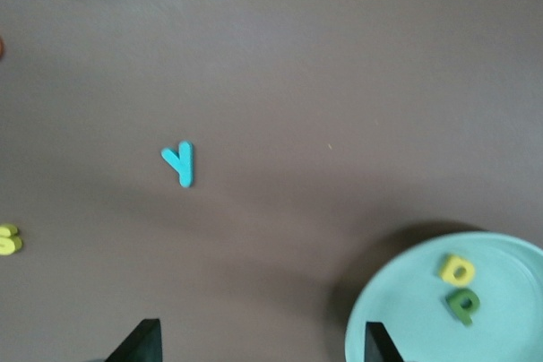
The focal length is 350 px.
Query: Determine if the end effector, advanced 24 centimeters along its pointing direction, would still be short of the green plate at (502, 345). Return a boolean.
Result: false
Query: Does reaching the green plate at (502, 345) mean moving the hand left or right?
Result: right
